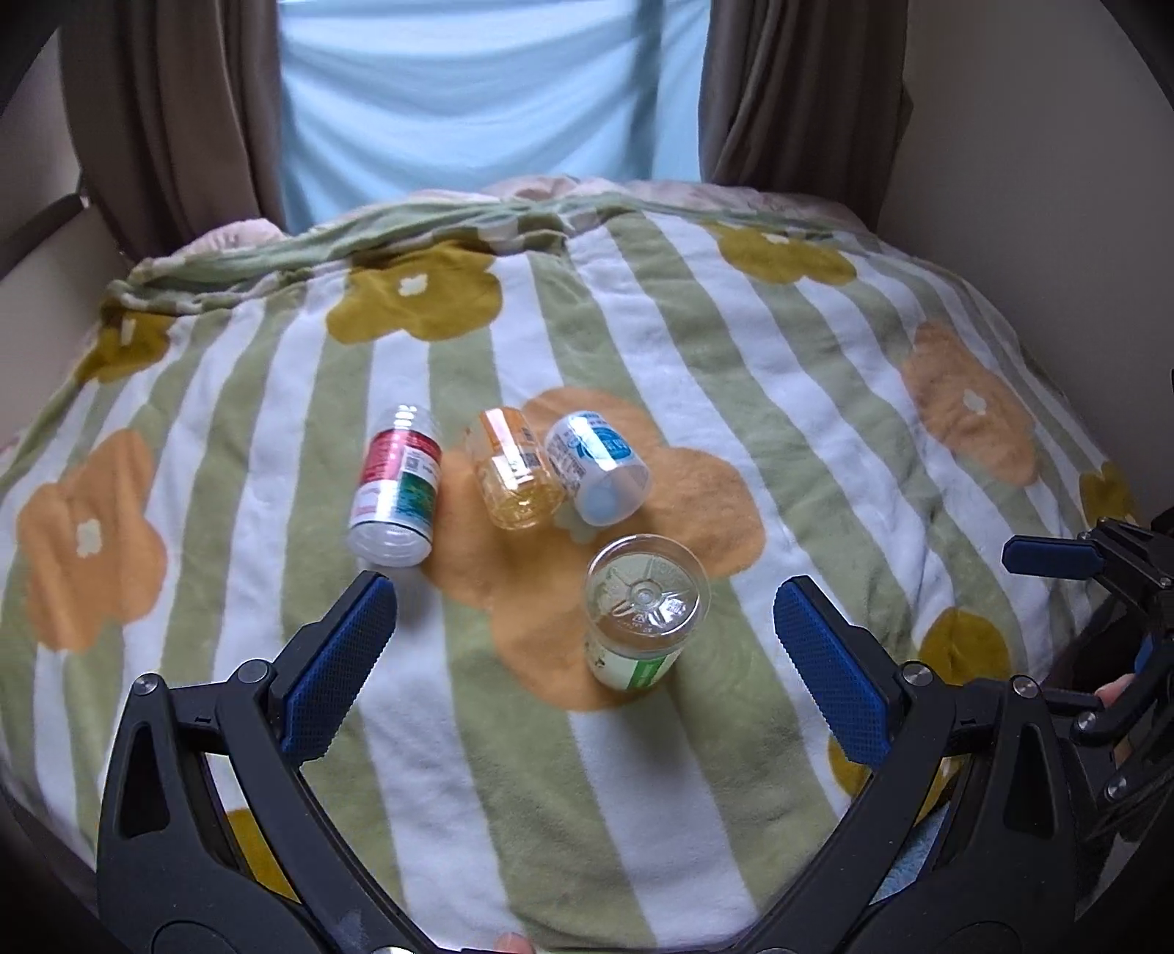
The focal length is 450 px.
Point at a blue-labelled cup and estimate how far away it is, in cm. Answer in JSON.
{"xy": [599, 466], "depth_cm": 31.8}
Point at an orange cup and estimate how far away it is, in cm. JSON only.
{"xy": [513, 470], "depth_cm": 32.3}
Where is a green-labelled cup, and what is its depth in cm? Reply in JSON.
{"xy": [642, 613], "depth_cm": 20.4}
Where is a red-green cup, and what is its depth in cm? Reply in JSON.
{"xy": [396, 487], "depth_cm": 29.8}
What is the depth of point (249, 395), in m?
0.416
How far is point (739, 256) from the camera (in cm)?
59.5
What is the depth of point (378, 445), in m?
0.326
